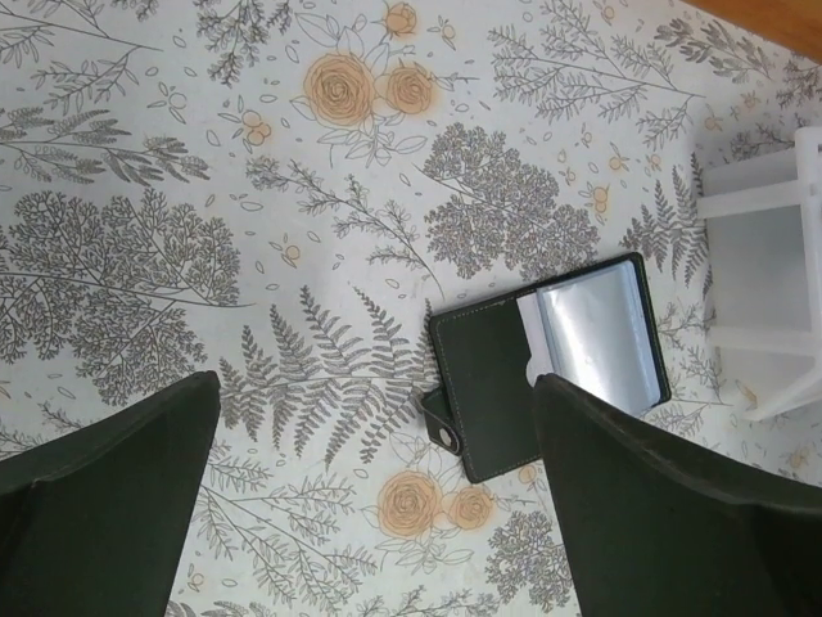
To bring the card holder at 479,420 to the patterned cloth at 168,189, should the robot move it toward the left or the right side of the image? left
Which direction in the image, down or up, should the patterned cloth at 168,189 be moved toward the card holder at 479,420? down
